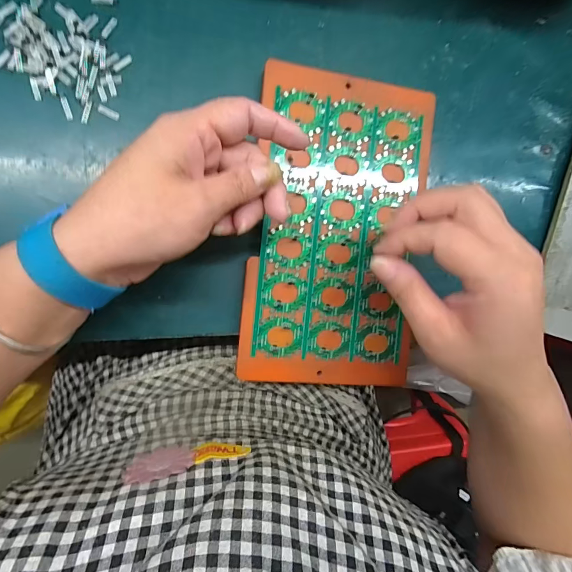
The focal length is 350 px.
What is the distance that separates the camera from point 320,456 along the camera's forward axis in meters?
0.232

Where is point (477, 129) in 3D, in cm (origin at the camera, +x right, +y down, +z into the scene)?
(17.0, -13.9, 31.4)

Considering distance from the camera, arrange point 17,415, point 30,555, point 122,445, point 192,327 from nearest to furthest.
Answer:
point 30,555
point 122,445
point 192,327
point 17,415

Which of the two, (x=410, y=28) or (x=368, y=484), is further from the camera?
(x=410, y=28)

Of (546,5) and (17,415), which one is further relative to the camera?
(17,415)

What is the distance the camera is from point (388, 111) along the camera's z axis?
28.0 cm

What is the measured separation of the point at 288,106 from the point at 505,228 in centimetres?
17.3

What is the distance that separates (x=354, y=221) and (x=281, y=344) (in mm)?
111

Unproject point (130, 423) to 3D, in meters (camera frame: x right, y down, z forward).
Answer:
(-0.128, 0.113, 0.291)

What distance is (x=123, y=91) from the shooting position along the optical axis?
0.259 m

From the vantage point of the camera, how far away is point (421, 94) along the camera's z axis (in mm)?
288

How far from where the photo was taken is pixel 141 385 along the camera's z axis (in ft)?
1.027

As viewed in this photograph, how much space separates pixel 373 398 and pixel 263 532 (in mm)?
266

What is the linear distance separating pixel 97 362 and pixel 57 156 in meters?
0.185

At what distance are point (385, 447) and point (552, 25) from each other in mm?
443

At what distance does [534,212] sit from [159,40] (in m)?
0.352

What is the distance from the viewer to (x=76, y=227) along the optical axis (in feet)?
0.555

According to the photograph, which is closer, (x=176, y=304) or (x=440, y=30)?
(x=176, y=304)

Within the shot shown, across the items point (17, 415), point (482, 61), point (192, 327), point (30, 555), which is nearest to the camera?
point (30, 555)

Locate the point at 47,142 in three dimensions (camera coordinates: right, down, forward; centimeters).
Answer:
(-16.8, -10.1, 24.9)

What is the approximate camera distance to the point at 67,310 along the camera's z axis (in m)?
0.192

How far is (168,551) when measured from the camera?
6.07 inches

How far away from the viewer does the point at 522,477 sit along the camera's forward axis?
0.249 meters
